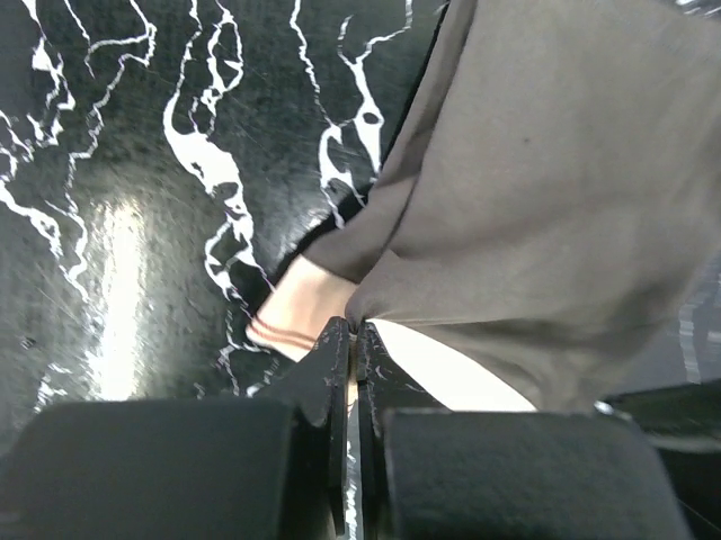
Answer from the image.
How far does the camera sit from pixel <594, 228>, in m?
0.195
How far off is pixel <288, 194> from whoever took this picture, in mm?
165
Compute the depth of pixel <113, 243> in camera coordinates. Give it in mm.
150
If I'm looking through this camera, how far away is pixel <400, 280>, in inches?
7.0
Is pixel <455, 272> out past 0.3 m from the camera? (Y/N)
N
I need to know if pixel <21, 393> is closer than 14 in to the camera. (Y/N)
Y
